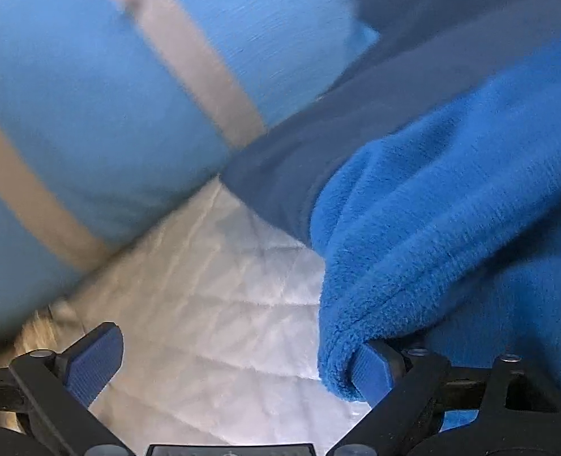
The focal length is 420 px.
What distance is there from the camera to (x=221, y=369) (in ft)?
0.730

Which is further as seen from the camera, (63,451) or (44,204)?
(44,204)

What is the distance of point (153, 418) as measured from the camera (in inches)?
8.99

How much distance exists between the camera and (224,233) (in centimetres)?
31.3

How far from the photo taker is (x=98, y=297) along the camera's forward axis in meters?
0.363

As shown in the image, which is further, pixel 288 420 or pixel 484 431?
pixel 288 420

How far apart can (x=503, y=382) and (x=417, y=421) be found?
2.6 cm

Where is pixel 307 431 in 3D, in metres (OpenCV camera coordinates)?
(0.013, 0.086, 0.164)

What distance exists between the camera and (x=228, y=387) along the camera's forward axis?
21.0 centimetres

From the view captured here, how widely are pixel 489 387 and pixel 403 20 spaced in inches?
11.29

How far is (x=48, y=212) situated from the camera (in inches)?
13.23

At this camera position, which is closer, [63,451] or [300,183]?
[63,451]

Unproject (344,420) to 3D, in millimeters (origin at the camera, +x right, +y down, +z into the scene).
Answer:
(28, 77, 157)

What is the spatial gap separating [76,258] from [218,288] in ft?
0.577

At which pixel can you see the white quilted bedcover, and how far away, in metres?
[235, 310], 0.249 metres

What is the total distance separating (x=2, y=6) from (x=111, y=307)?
1.004ft

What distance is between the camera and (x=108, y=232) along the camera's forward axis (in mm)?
367

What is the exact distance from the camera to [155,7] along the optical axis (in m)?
0.311
